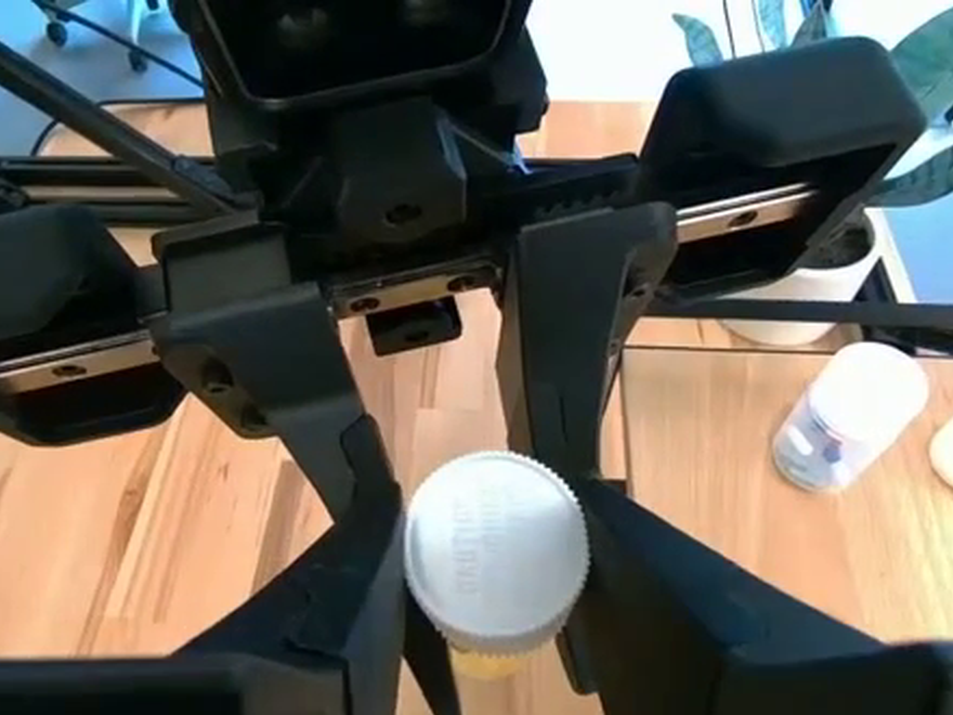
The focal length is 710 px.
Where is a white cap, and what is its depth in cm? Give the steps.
Position in the image: (494, 547)
Edges: (443, 464), (551, 639)
Apparent span = √((551 - 443)² + (639 - 464)²) = 206 px
Actual span ≈ 2.7 cm
Distance = focal length · actual span / apparent span = 710 · 2.7 / 206 = 9.3 cm
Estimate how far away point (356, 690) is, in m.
0.065
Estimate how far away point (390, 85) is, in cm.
12.1
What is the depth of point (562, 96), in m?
0.714
